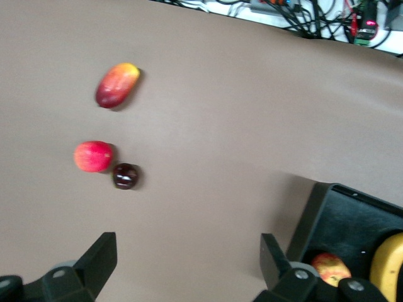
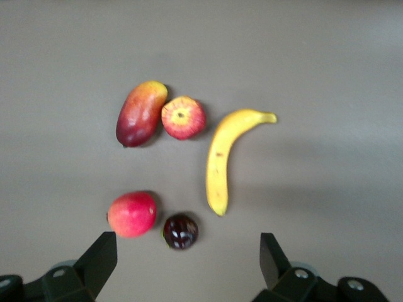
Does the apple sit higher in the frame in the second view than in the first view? no
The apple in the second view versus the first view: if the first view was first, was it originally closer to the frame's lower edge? no
